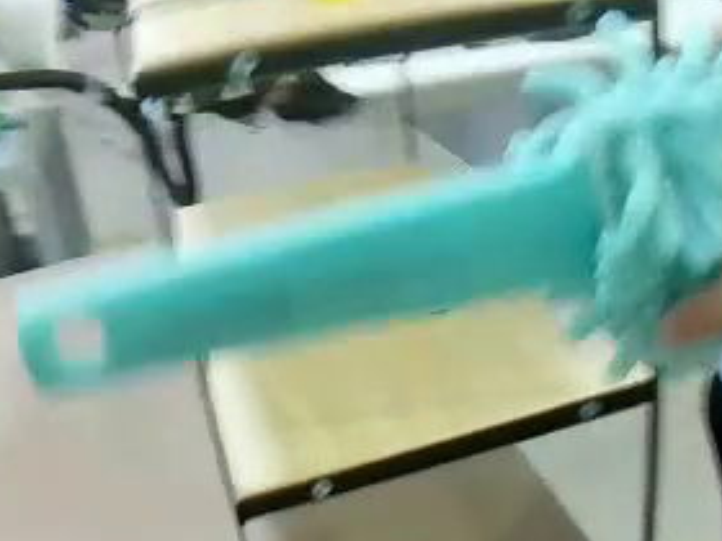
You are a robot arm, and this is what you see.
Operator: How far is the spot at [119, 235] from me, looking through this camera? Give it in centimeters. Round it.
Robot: 349 centimeters, roughly.
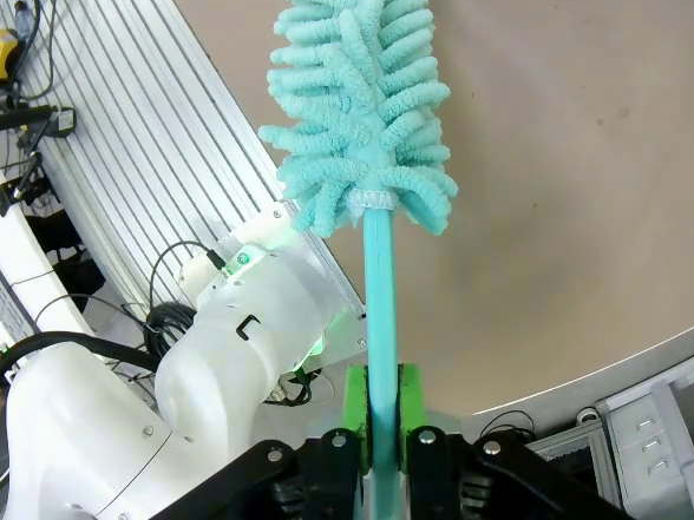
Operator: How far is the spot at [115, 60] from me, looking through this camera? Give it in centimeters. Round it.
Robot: 54 centimeters, roughly.
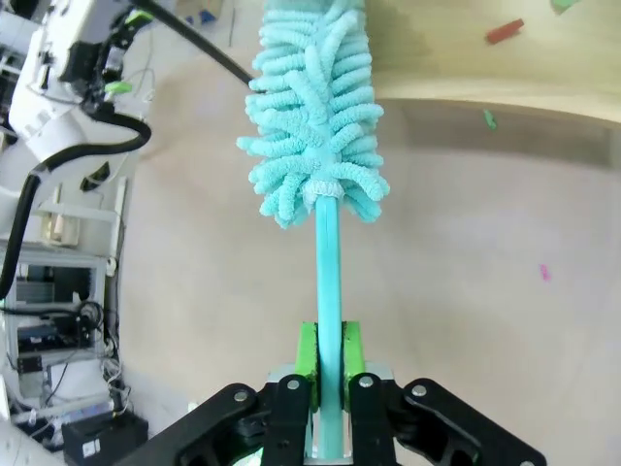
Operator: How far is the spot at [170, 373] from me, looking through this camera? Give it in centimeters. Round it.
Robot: 55 centimeters, roughly.
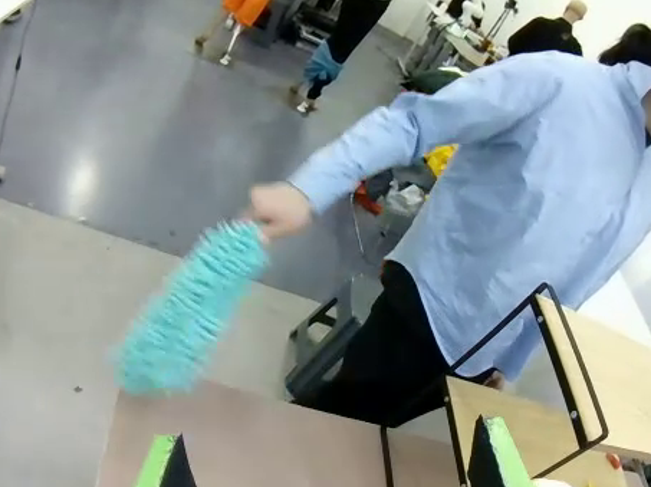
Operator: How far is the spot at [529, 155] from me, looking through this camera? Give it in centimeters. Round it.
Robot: 73 centimeters, roughly.
